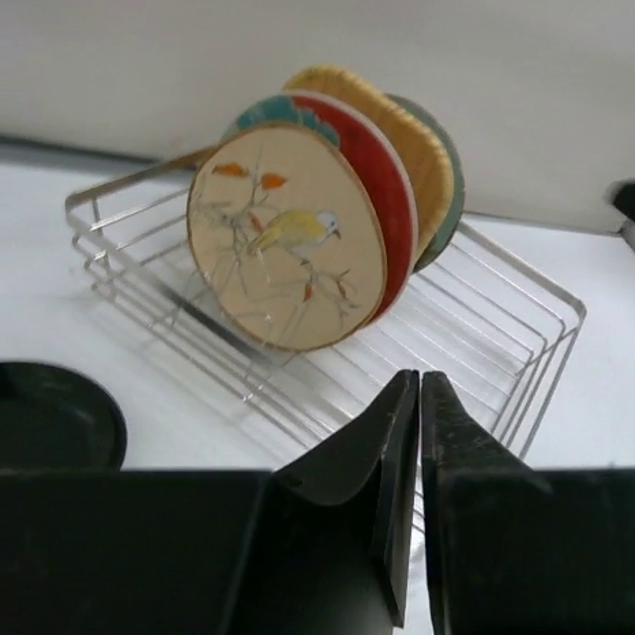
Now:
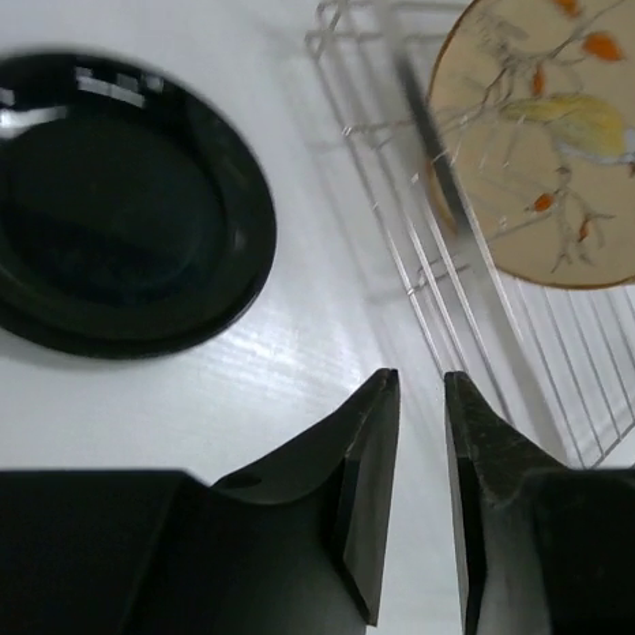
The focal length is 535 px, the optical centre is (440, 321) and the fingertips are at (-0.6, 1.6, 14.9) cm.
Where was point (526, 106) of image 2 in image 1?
[259, 241]
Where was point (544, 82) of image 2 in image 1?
[258, 221]
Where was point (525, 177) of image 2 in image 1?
[289, 281]
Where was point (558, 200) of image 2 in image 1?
[314, 283]
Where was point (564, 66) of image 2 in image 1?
[261, 204]
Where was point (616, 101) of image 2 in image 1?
[300, 204]
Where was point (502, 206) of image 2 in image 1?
[288, 309]
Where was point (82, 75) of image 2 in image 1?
out of view
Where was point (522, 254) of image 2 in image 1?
[317, 331]
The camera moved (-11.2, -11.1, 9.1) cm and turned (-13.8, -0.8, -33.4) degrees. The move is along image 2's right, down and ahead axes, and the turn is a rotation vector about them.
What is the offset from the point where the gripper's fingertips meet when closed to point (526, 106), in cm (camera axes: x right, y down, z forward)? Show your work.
Match in image 1: (259, 241)
Lens distortion: small
Without the rotation = (259, 241) rotated by (13.8, 0.8, 33.4) degrees = (370, 14)
Parallax in x = 370 - 526 = -156 px
Pixels from centre = 370 - 440 = -70 px
Depth = (focal length · move right - pixels from centre · move ahead) / parallax = (535 · (-11.2) - (-70) · 9.1) / (-156) = (-5992 - (-637)) / (-156) = -5355 / (-156) = 34.3 cm
Right of the camera = (x - centre x) · depth / focal length = (526 - 440) · 34.3 / 535 = 5.5 cm
Down from the camera = (y - centre y) · depth / focal length = (106 - 321) · 34.3 / 535 = -13.8 cm
Offset = (right, down, depth) - fingertips = (5.5, -13.8, 34.3) - (-0.6, 1.6, 14.9) = (6.1, -15.4, 19.4) cm
Would the fingertips close on that exact spot? no
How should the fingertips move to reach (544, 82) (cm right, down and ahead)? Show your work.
Match in image 1: (258, 221)
Lens distortion: small
Without the rotation = (258, 221) rotated by (13.8, 0.8, 33.4) degrees = (380, -7)
Parallax in x = 380 - 544 = -164 px
Pixels from centre = 380 - 440 = -60 px
Depth = (focal length · move right - pixels from centre · move ahead) / parallax = (535 · (-11.2) - (-60) · 9.1) / (-164) = (-5992 - (-546)) / (-164) = -5446 / (-164) = 33.2 cm
Right of the camera = (x - centre x) · depth / focal length = (544 - 440) · 33.2 / 535 = 6.5 cm
Down from the camera = (y - centre y) · depth / focal length = (82 - 321) · 33.2 / 535 = -14.8 cm
Offset = (right, down, depth) - fingertips = (6.5, -14.8, 33.2) - (-0.6, 1.6, 14.9) = (7.1, -16.4, 18.3) cm
Would the fingertips close on that exact spot? no
